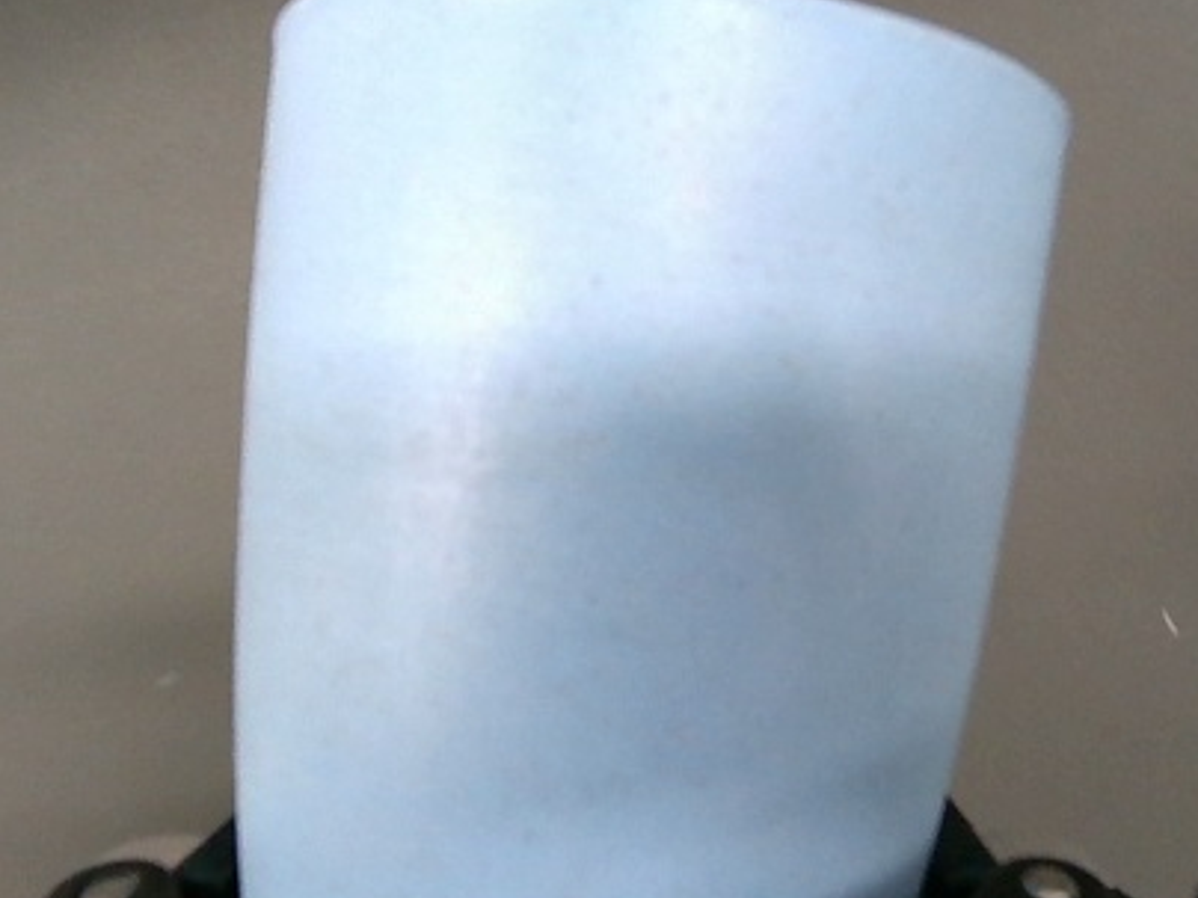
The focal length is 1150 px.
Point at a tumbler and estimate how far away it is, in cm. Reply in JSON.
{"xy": [644, 508], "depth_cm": 8.2}
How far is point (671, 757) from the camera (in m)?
0.09
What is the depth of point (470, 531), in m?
0.08
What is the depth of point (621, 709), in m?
0.08
